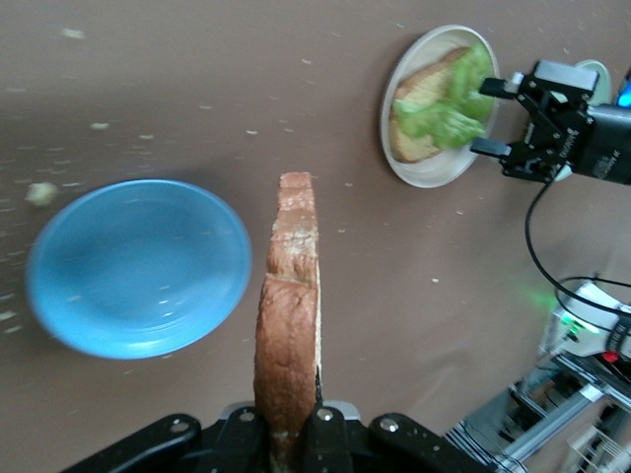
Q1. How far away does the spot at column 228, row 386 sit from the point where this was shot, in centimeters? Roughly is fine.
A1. approximately 53 cm

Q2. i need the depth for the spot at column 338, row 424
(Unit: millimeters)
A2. approximately 113 mm

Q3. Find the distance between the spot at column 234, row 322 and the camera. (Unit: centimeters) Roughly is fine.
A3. approximately 49 cm

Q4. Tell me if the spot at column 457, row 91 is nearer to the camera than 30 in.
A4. yes

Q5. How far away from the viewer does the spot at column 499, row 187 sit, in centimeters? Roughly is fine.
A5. approximately 66 cm

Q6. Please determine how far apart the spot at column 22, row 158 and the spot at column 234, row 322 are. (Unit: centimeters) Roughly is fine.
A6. approximately 28 cm

